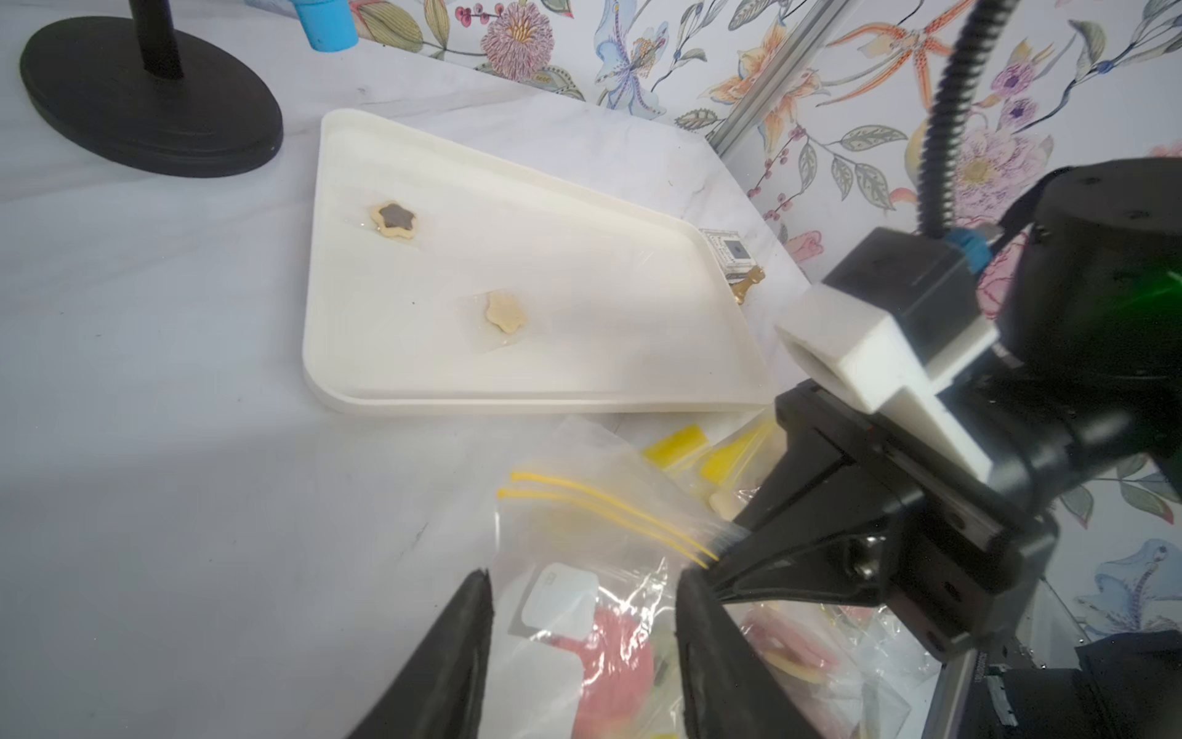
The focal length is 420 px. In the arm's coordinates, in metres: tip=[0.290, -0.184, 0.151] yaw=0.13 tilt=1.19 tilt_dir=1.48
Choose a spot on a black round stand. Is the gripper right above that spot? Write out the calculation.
Black round stand: at (162, 116)
Where the gripper would land: (441, 652)
Offset right in the picture ≈ -0.209 m
Offset up in the picture ≈ 0.228 m
Picture right, in the arm's axes = (cos(yaw), sin(yaw)) = (cos(0.13), sin(0.13)) = (0.992, 0.130)
Picture up, in the arm's axes = (-sin(yaw), cos(yaw)) = (-0.130, 0.992)
Move = offset right * picture right + offset up * picture up = -0.209 * (0.992, 0.130) + 0.228 * (-0.130, 0.992) = (-0.237, 0.199) m
Target = tip + move = (0.290, -0.184) + (-0.237, 0.199) = (0.053, 0.015) m
Distance to move = sqrt((-0.237)^2 + 0.199^2) = 0.309 m
Lined up (within 0.02 m)? 0.309 >= 0.02, so no
